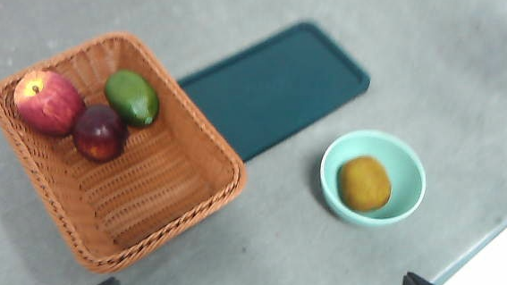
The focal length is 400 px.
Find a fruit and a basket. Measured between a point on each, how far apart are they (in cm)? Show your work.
Fruit: pixel (48, 103), depth: about 46.5 cm
Basket: pixel (116, 210), depth: about 47.6 cm
Difference in the image plane: about 14.3 cm
Depth difference = 47.6 - 46.5 = 1.1 cm
Total distance = sqrt(difference in the image plane^2 + depth difference^2) = sqrt(14.3^2 + 1.1^2) = 14.3 cm
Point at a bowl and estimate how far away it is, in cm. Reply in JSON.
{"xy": [401, 161], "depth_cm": 50.4}
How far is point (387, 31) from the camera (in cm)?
66.7
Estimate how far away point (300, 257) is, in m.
0.47
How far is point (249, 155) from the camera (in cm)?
53.1
